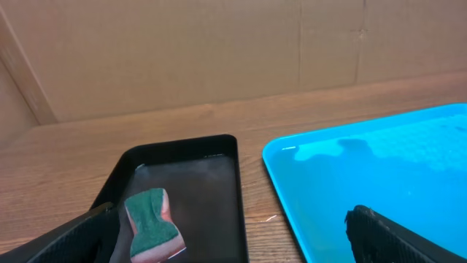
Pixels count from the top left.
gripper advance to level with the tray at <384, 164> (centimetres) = 21.4
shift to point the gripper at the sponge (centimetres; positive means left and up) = (+7.8, -14.0)
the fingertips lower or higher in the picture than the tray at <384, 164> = lower
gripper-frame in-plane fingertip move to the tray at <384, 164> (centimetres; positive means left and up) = (-21.7, -11.8)
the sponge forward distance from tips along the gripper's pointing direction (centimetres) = 9.8
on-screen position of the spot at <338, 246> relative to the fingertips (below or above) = below
